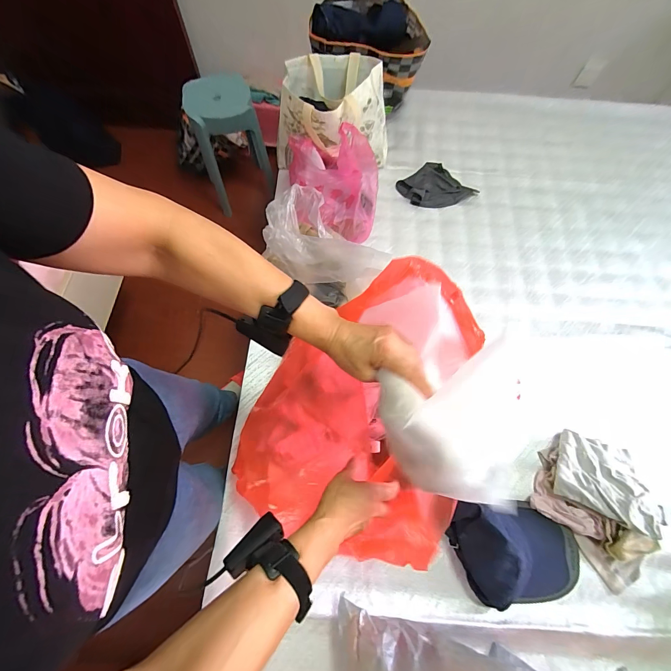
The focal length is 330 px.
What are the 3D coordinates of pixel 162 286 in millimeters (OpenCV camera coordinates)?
(-718, -203, 1357)

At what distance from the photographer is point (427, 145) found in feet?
3.45

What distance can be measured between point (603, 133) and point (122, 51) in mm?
1837

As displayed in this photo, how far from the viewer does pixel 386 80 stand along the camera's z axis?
0.97 m

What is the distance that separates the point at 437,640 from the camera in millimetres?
505

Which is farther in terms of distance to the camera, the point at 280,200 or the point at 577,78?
the point at 577,78

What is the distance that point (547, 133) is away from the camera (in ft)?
3.52

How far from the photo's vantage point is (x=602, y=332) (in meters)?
0.81

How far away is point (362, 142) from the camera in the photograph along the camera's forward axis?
0.80 meters

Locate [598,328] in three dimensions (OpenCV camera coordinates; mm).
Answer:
(652, -17, 812)

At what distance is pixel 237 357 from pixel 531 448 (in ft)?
3.17

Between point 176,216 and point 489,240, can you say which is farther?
point 489,240

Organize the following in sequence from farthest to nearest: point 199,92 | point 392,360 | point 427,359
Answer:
point 199,92 > point 427,359 > point 392,360

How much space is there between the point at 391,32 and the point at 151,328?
1320 mm

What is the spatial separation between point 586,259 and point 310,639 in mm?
1091

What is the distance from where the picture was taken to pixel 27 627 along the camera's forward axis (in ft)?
0.76

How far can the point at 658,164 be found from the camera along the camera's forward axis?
103.4 centimetres

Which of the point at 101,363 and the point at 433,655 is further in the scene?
the point at 433,655

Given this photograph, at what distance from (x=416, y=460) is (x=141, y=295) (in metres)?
1.40

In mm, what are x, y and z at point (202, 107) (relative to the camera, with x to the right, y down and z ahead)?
(-472, -812, 1162)

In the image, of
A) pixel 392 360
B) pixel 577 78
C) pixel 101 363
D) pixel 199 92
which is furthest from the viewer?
pixel 577 78

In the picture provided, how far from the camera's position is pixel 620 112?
1077 mm

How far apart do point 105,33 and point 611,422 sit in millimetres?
2148
